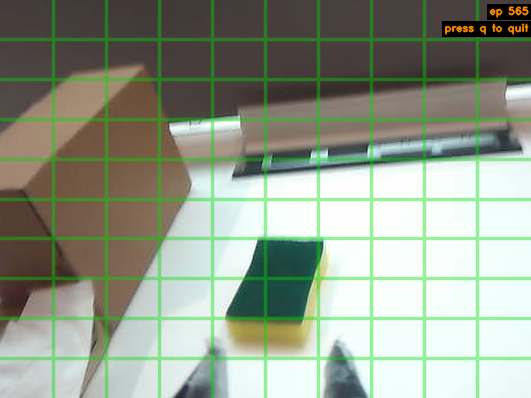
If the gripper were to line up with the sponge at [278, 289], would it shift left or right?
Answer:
left
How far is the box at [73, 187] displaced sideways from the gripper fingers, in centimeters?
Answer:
left by 21.7 cm
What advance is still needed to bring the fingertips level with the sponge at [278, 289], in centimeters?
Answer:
27.3 cm
